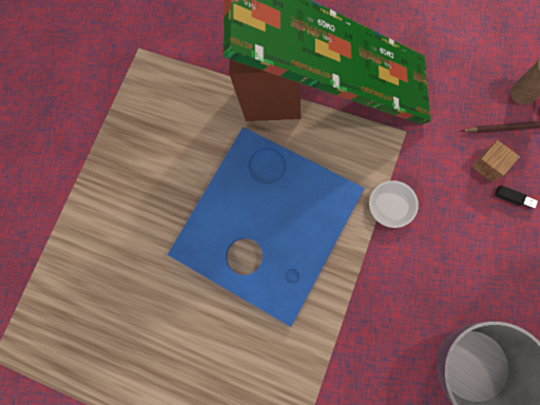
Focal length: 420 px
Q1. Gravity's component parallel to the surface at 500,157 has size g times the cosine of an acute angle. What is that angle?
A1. 90°

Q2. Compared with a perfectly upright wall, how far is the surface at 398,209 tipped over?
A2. 90°

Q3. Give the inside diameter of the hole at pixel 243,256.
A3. 0.040 meters

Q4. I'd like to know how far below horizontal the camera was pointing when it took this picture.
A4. 77°

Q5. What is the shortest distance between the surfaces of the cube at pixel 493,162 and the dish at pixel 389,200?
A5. 0.073 meters

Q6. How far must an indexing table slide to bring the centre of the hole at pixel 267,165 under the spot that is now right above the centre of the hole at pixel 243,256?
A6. 0.104 meters

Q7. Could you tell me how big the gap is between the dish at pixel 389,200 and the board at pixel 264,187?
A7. 0.009 meters

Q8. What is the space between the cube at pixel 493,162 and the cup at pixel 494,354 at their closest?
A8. 0.150 meters

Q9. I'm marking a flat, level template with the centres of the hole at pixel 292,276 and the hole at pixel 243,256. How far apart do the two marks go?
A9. 0.056 meters

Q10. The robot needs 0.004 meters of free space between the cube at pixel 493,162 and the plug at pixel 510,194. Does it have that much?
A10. Yes

